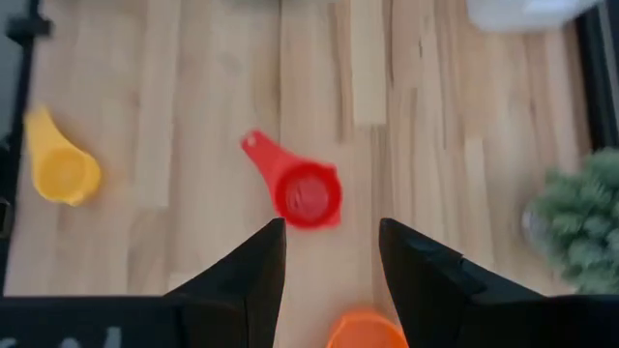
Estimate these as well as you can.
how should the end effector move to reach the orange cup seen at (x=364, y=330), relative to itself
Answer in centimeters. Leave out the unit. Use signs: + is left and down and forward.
(-5, 23, 17)
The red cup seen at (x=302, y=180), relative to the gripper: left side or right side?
left
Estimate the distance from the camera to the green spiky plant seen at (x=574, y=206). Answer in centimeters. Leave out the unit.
29
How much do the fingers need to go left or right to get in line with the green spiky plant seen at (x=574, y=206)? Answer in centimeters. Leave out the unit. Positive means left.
-24
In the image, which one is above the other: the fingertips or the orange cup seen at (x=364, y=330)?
the fingertips
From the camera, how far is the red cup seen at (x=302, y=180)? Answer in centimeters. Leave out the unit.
37
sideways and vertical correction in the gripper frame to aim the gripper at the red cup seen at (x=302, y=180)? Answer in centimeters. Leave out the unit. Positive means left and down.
(2, 8)
